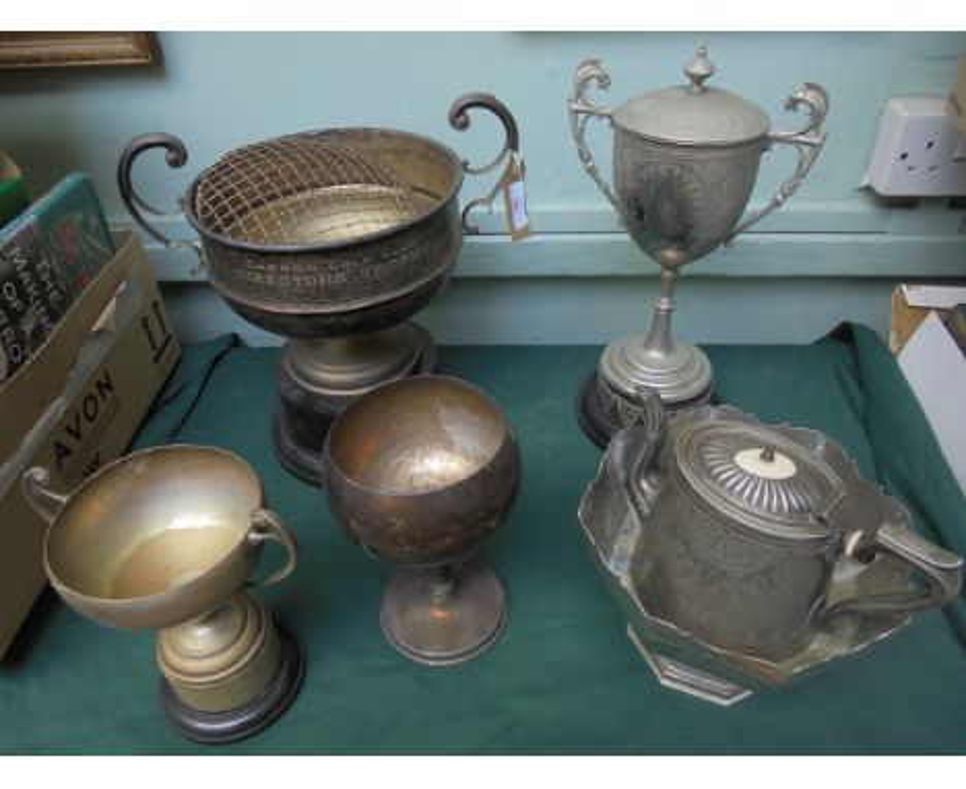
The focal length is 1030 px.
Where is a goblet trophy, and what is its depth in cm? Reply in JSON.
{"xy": [680, 213], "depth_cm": 74.2}
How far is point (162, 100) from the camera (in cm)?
89.0
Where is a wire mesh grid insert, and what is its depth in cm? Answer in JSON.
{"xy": [302, 193], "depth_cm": 83.0}
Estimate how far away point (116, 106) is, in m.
0.89
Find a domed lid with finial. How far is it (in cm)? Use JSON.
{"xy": [692, 112], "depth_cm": 71.3}
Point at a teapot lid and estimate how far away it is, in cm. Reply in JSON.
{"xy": [762, 478], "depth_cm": 62.6}
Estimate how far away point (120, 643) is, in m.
0.77
